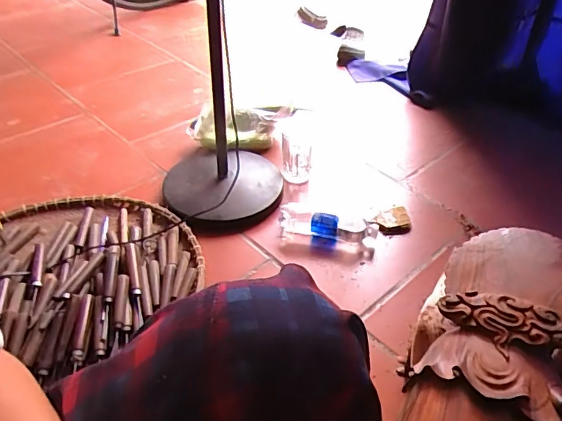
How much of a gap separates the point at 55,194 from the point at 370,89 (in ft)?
3.37

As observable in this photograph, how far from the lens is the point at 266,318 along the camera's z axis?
263 millimetres

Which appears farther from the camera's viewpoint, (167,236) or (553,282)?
(167,236)

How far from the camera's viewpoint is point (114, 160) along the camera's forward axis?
124.6cm

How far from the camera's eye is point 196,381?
10.03 inches

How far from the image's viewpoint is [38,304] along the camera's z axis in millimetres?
832

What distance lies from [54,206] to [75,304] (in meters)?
0.33

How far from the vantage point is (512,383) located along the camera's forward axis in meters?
0.46

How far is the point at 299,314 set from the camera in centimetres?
26.9

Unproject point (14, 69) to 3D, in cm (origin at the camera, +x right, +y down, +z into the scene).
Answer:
(-89.4, -47.2, 166.5)

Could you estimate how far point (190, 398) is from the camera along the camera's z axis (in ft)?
0.83

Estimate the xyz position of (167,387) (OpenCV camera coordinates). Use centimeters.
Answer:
(-6.4, 10.1, 26.5)

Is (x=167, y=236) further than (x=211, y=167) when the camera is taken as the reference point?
No

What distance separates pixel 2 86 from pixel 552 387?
1.76 m

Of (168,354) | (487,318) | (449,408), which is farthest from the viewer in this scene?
(487,318)

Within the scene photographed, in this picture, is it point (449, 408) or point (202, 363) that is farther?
point (449, 408)

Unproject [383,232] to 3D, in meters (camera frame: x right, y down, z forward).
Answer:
(0.228, 0.050, 0.993)

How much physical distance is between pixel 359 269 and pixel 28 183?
0.84 m

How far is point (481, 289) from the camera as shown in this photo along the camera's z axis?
0.57m

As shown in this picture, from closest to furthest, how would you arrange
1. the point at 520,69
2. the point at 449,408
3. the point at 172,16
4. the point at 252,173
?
the point at 449,408
the point at 252,173
the point at 520,69
the point at 172,16

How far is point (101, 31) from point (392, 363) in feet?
5.87

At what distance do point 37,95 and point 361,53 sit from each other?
109.3cm

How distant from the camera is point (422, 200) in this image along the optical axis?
3.567ft
